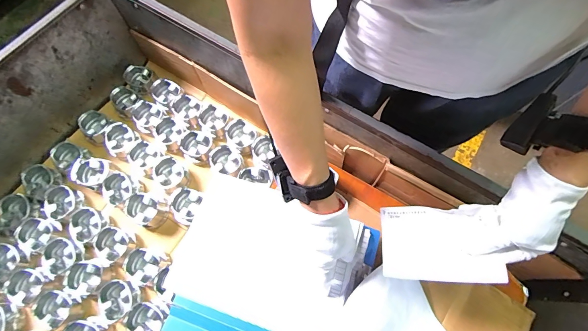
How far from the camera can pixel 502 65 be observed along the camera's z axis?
12.99 inches

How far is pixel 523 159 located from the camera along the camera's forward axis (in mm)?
1153

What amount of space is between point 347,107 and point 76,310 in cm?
63.9

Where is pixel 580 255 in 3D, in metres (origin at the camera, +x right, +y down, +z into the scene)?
(0.426, 0.134, 0.460)

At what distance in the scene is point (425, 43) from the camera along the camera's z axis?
32.5 centimetres

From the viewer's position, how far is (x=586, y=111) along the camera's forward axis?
315 millimetres

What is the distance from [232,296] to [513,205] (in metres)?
0.49

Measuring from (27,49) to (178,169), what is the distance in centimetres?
35.9

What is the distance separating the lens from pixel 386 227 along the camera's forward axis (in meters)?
0.46

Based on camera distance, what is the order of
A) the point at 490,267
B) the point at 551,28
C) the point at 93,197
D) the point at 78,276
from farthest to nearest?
the point at 93,197, the point at 78,276, the point at 490,267, the point at 551,28

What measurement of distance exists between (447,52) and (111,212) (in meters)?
0.71

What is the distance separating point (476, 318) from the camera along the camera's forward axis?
551 mm

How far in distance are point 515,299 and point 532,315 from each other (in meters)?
0.03

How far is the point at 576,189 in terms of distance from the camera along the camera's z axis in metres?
0.32

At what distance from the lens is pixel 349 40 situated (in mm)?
408

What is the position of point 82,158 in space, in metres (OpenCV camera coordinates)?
(-0.468, -0.015, 0.685)

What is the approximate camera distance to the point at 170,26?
65.6 cm

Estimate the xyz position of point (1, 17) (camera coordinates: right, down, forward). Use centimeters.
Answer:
(-130.5, -65.9, 138.1)

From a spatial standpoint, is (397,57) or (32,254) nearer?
(397,57)

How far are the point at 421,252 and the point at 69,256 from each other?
26.24 inches

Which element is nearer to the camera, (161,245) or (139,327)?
(139,327)

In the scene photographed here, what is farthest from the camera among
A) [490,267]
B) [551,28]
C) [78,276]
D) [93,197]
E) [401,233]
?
[93,197]

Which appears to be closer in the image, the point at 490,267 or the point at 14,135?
the point at 490,267
